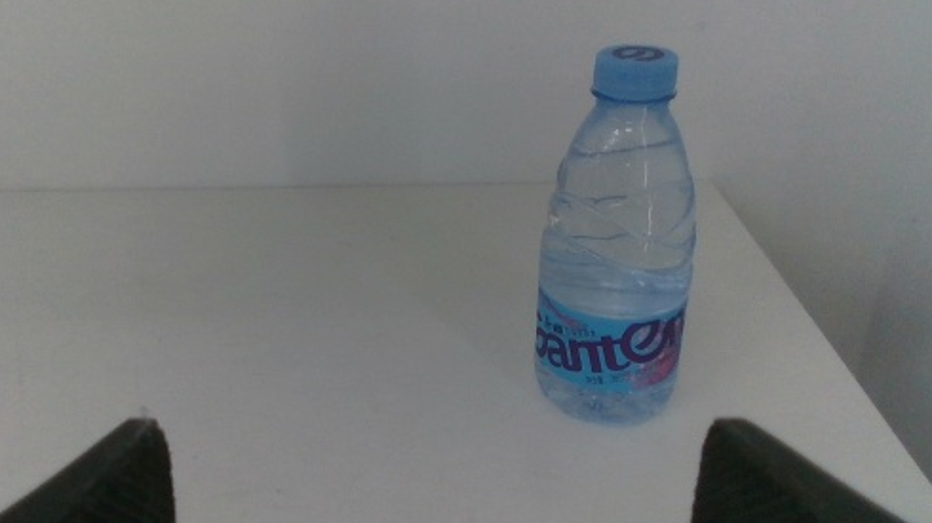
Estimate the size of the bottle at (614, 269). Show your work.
True size ~ 16.6 cm
Endpoints: (600, 420), (637, 45)
Size in the image = sqrt((637 - 600)**2 + (420 - 45)**2) = 377 px
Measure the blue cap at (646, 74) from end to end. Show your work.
True size ~ 3.1 cm
Endpoints: (594, 74), (676, 74)
Size in the image = 676 - 594 = 82 px
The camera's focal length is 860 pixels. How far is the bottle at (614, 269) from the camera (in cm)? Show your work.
Distance from the camera = focal length * true size / size in the image = 860 * 16.6 / 377 = 37.9 cm
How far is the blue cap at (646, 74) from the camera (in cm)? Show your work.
Distance from the camera = focal length * true size / size in the image = 860 * 3.1 / 82 = 32.5 cm
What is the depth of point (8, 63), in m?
0.602
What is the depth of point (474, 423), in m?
0.401
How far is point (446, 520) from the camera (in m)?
0.347
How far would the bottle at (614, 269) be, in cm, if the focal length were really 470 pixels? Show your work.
Distance from the camera = focal length * true size / size in the image = 470 * 16.6 / 377 = 20.7 cm
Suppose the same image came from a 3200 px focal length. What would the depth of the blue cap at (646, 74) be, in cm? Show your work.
Distance from the camera = focal length * true size / size in the image = 3200 * 3.1 / 82 = 121.0 cm
